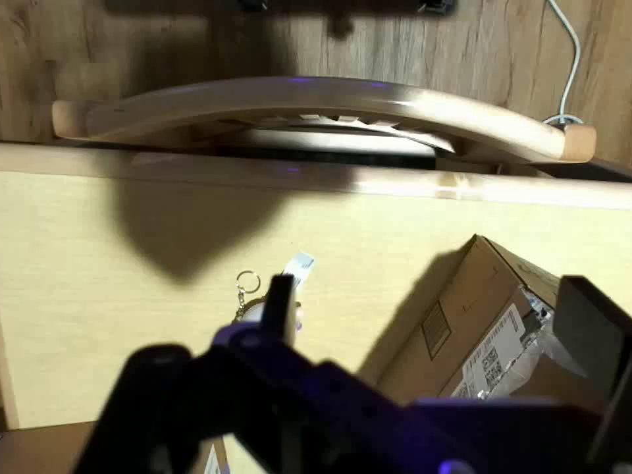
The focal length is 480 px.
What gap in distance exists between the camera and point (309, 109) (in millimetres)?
392

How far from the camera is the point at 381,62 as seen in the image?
1.25 metres

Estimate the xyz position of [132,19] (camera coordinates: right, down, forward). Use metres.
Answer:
(-0.458, -0.545, 1.230)

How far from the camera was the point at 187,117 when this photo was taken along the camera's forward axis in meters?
0.40

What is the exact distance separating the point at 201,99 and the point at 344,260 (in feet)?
0.81

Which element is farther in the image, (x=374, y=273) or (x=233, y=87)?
(x=374, y=273)

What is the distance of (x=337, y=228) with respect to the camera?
0.54m

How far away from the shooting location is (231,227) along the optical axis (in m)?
0.54

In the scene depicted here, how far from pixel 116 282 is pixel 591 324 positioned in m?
0.53

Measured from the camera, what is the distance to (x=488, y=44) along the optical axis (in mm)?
1229

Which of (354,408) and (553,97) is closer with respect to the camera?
(354,408)

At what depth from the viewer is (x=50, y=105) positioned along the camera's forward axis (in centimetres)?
130.2

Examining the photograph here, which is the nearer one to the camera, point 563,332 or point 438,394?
point 563,332

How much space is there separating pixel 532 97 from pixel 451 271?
92.7 cm

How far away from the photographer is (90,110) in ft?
1.37

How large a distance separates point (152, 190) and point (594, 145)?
43.6 centimetres

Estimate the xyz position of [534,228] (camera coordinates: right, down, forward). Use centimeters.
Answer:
(24.8, -0.9, 53.7)
